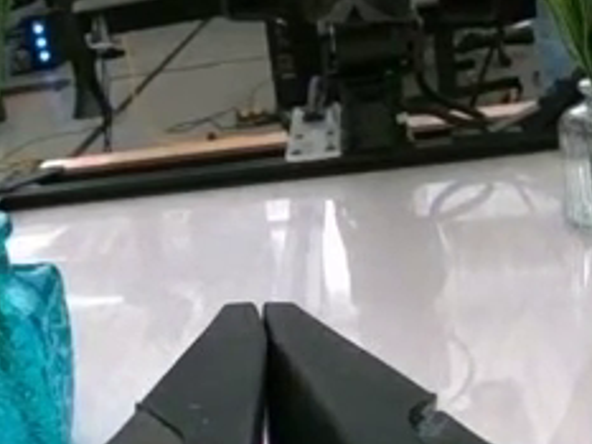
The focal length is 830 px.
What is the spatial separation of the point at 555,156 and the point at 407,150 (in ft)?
0.398

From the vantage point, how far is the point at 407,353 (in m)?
0.459

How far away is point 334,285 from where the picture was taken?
0.539 meters

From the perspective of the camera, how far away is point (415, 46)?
73.2 centimetres

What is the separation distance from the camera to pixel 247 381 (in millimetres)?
82

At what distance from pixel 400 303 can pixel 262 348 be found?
42.3 cm

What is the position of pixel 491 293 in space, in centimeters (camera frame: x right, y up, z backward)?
(11.4, -4.2, -50.9)

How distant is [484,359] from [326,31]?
15.03 inches

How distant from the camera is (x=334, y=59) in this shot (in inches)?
29.36

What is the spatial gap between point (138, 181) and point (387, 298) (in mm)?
348

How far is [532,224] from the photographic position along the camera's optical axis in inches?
23.23

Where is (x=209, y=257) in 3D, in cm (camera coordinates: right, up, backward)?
(-6.5, -2.6, -60.6)

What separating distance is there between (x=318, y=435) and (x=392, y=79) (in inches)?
27.22

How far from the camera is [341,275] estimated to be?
55.3cm

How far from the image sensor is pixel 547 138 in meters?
0.746

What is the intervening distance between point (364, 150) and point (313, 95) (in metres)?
0.098

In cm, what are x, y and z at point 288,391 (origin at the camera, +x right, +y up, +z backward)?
(-0.1, -1.8, -9.0)

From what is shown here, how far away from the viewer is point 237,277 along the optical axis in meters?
0.567
